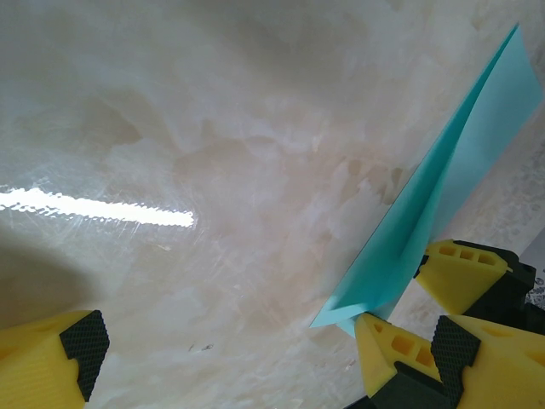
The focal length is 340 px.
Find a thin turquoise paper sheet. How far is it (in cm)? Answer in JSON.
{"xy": [504, 97], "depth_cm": 19.0}
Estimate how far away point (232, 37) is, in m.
0.080
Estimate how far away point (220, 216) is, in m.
0.111
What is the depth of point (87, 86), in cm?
6.8
